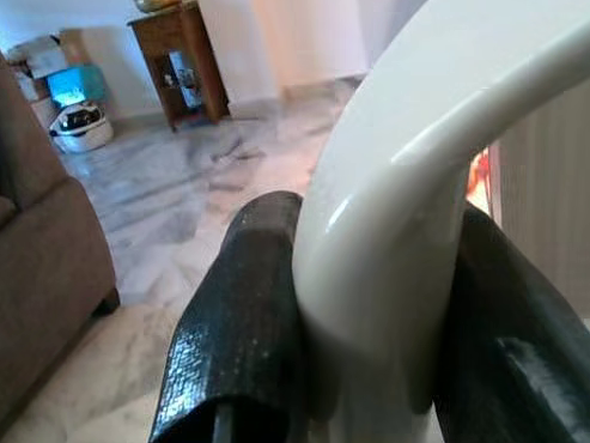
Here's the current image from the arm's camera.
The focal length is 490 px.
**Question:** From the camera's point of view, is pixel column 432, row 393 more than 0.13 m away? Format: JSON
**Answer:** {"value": false}

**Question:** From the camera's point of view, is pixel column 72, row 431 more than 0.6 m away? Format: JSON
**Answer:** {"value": true}

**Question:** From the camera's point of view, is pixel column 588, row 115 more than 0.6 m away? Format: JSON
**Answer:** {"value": true}

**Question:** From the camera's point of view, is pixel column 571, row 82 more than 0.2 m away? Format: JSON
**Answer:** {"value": false}

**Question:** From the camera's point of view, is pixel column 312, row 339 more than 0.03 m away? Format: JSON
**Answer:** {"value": true}

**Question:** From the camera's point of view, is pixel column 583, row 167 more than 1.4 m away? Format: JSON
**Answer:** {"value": false}

